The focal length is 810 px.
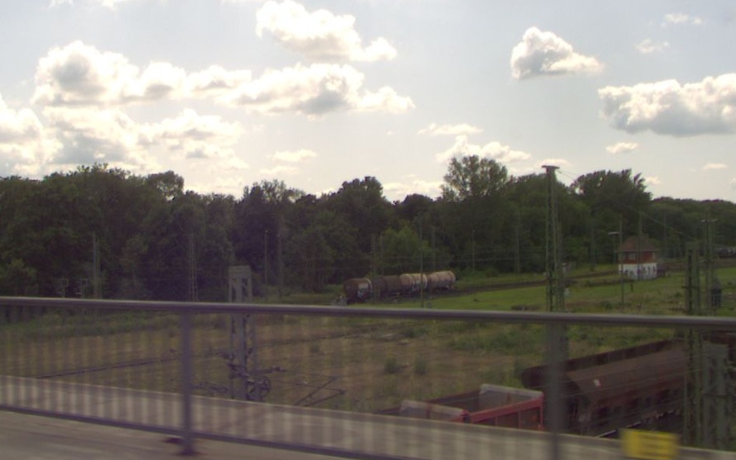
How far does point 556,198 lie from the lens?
57744 millimetres

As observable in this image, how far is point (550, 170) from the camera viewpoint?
57397 mm

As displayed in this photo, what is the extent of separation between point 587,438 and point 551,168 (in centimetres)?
2338

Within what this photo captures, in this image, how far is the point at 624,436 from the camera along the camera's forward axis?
43848mm

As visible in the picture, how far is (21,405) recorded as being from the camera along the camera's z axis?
22.1 ft

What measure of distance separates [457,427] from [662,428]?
18.7 metres

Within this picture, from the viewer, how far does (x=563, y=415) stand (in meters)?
36.7

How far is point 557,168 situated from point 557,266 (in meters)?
6.39

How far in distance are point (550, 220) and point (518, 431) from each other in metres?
26.3

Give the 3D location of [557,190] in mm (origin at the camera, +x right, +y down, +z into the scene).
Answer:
(12176, -2475, 57623)

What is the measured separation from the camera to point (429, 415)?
32297 millimetres

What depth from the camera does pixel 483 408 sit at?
121 feet

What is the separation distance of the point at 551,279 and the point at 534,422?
2359 centimetres

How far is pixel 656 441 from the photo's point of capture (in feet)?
141

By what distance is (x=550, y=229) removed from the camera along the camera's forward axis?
5781 cm

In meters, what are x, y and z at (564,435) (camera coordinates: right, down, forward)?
(8.26, 8.63, 37.20)

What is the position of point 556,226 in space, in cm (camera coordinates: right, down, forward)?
(1208, -15, 5726)
